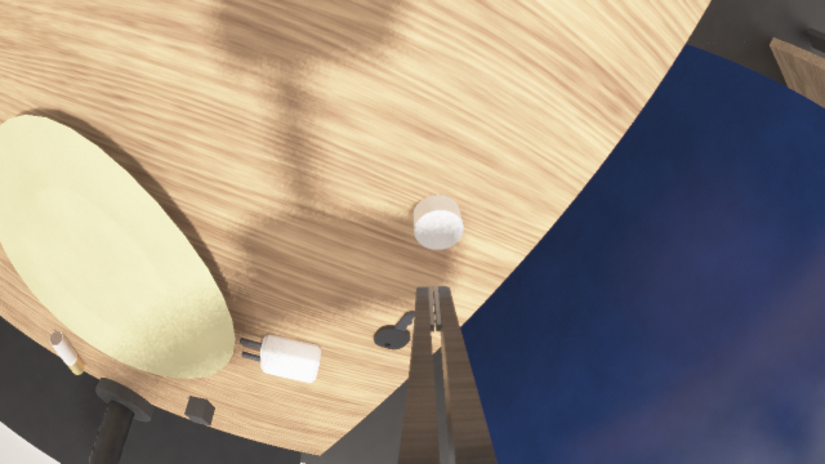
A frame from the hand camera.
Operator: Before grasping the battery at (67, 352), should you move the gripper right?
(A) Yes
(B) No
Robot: B
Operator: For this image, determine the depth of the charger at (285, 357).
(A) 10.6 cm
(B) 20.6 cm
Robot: B
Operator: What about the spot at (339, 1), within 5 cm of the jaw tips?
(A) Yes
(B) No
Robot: B
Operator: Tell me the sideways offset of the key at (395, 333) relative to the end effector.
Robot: 1.8 cm to the left
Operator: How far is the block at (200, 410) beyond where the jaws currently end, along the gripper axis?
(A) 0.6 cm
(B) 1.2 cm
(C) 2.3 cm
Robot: C
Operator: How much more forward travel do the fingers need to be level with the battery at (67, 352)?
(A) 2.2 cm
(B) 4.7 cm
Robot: A
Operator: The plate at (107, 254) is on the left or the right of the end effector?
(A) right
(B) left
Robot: B
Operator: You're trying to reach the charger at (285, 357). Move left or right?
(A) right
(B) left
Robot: B
